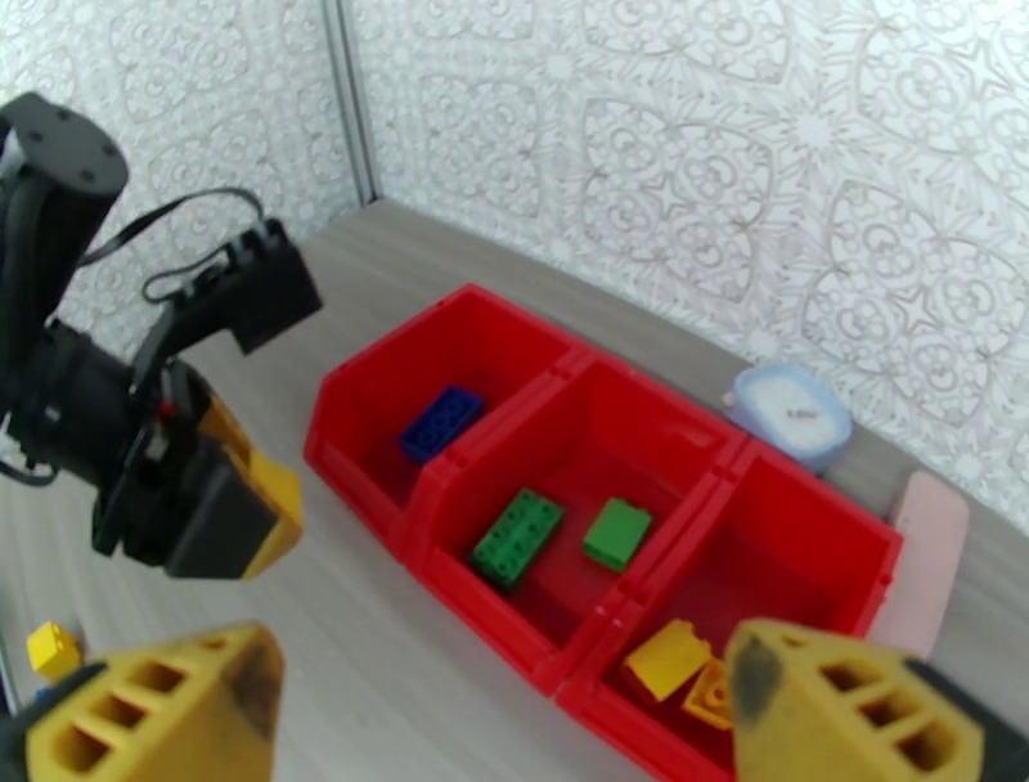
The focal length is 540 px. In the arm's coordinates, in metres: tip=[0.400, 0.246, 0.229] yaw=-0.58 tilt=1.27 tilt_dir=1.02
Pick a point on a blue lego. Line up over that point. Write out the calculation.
Blue lego: at (455, 410)
Spot straight below the gripper: (545, 765)
Offset right in the image ≈ -0.057 m
Offset up in the image ≈ 0.246 m
Image right, in the arm's axes = (cos(yaw), sin(yaw)) = (cos(-0.58), sin(-0.58)) = (0.836, -0.548)
Image up, in the arm's axes = (-sin(yaw), cos(yaw)) = (0.548, 0.836)
Move = offset right · image right + offset up · image up = -0.057 · (0.836, -0.548) + 0.246 · (0.548, 0.836) = (0.087, 0.237) m
Target = tip + move = (0.400, 0.246) + (0.087, 0.237) = (0.487, 0.483) m
Length of the move = √(0.087² + 0.237²) = 0.252 m
Lined up to begin with (within 0.02 m)? 0.252 ≥ 0.02, so no
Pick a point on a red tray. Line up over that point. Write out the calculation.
Red tray: at (747, 539)
Spot straight below the gripper: (545, 765)
Offset right in the image ≈ 0.141 m
Offset up in the image ≈ 0.135 m
Image right, in the arm's axes = (cos(yaw), sin(yaw)) = (cos(-0.58), sin(-0.58)) = (0.836, -0.548)
Image up, in the arm's axes = (-sin(yaw), cos(yaw)) = (0.548, 0.836)
Move = offset right · image right + offset up · image up = 0.141 · (0.836, -0.548) + 0.135 · (0.548, 0.836) = (0.192, 0.036) m
Target = tip + move = (0.400, 0.246) + (0.192, 0.036) = (0.592, 0.282) m
Length of the move = √(0.192² + 0.036²) = 0.195 m
Lined up to begin with (within 0.02 m)? 0.195 ≥ 0.02, so no
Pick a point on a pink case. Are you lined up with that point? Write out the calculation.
Pink case: at (930, 511)
Spot straight below the gripper: (545, 765)
Offset right in the image ≈ 0.292 m
Offset up in the image ≈ 0.117 m
Image right, in the arm's axes = (cos(yaw), sin(yaw)) = (cos(-0.58), sin(-0.58)) = (0.836, -0.548)
Image up, in the arm's axes = (-sin(yaw), cos(yaw)) = (0.548, 0.836)
Move = offset right · image right + offset up · image up = 0.292 · (0.836, -0.548) + 0.117 · (0.548, 0.836) = (0.308, -0.062) m
Target = tip + move = (0.400, 0.246) + (0.308, -0.062) = (0.708, 0.184) m
Length of the move = √(0.308² + (-0.062)²) = 0.314 m
Lined up (within 0.02 m)? 0.314 ≥ 0.02, so no
